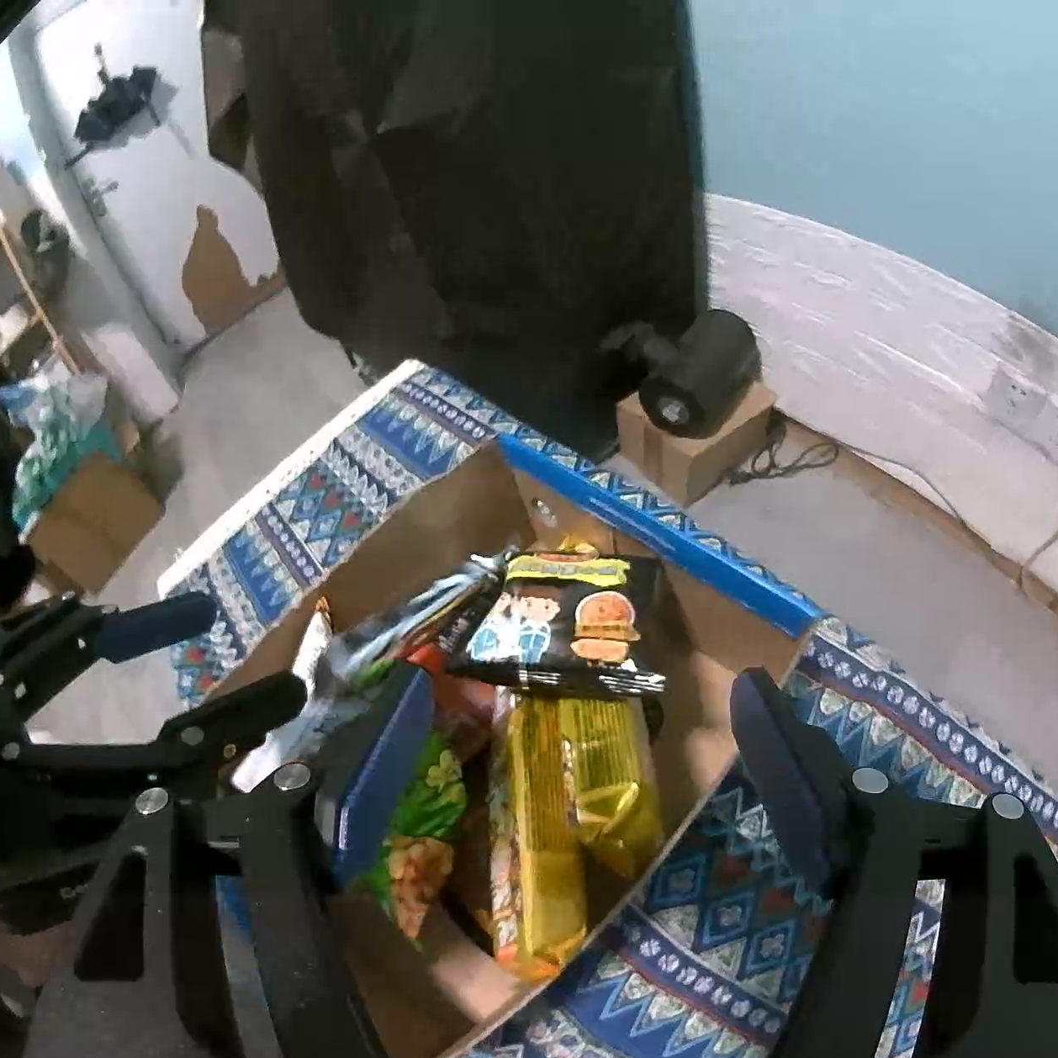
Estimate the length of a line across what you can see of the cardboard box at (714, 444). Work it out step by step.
Physical span ≈ 25.7 cm
Endpoints: (621, 452), (765, 440)
Span in the image = √((765 - 621)² + (452 - 440)²) = 144 px
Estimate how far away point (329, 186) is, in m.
0.412
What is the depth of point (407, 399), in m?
0.502
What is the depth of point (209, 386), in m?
1.486
